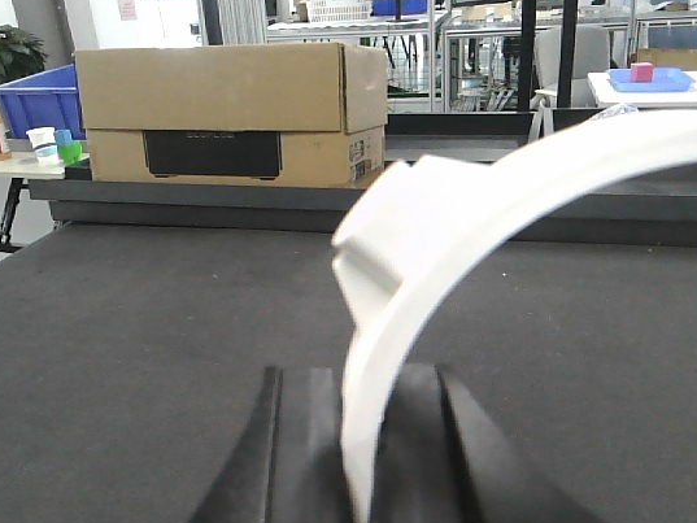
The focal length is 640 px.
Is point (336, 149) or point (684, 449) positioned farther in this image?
point (336, 149)

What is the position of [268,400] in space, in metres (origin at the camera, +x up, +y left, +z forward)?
(-0.021, 0.012, 0.099)

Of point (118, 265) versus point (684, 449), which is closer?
point (684, 449)

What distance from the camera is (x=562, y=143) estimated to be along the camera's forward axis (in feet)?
0.291

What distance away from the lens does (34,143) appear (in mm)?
1633

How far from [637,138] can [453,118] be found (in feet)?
5.637

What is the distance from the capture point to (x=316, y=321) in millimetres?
769

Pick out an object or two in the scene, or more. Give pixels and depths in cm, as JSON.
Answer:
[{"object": "white curved PVC pipe", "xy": [487, 195], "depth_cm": 8.8}, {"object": "blue bin", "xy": [35, 94], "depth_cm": 169.6}]

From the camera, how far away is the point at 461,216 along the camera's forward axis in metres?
0.088

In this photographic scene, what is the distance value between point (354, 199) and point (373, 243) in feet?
2.854

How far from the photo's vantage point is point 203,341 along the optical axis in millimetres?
746

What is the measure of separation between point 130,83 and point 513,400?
30.31 inches

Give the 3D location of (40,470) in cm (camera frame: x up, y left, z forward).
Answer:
(-18.3, 26.9, 57.8)

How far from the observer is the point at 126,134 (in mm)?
1058

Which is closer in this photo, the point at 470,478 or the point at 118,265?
the point at 470,478

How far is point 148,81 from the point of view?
1013mm

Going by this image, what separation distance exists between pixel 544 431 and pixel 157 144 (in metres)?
0.761

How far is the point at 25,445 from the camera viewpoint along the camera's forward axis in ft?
1.995
